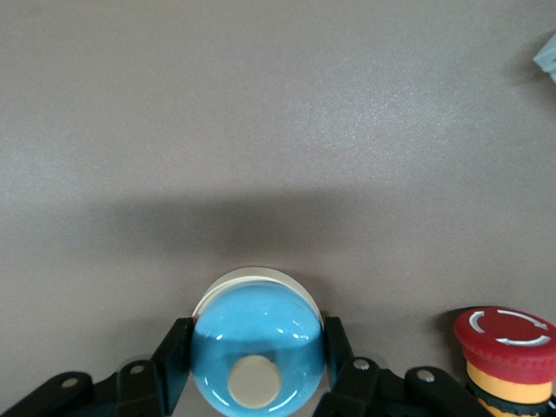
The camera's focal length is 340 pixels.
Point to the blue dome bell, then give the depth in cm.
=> (258, 342), 12.8 cm
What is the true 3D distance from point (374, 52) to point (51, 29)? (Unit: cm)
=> Straight line: 14.8 cm.
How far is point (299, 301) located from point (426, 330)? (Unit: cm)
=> I get 6.3 cm.
